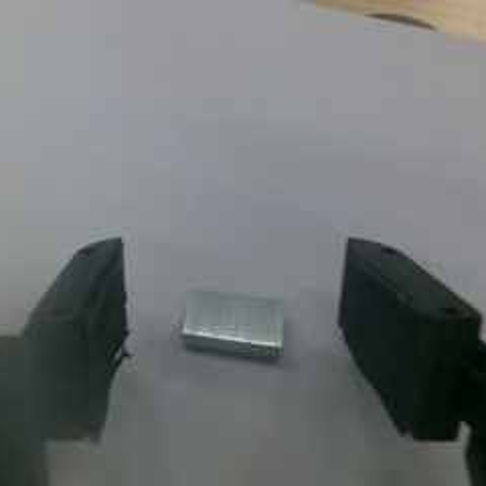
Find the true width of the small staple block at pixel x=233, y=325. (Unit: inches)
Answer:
~0.5 in
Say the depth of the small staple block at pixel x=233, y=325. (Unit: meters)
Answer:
~0.107 m
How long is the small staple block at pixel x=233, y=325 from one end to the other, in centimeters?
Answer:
~2.3 cm
